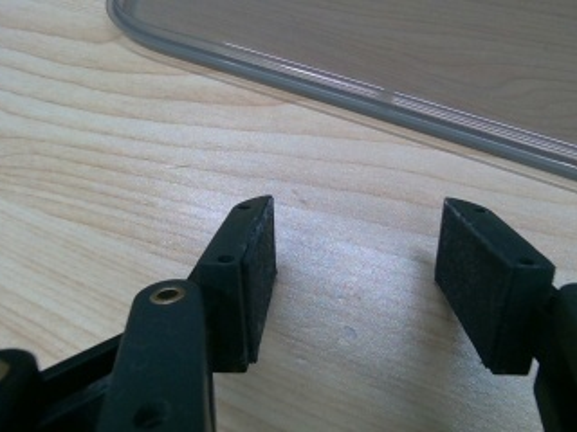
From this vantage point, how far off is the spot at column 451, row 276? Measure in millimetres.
86 mm
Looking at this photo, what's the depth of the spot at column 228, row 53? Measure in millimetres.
155 mm
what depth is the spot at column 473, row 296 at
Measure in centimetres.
8 cm
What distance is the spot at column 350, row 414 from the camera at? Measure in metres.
0.09 m
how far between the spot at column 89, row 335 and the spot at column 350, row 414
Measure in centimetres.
7 cm
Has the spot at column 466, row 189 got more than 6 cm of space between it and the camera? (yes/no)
yes
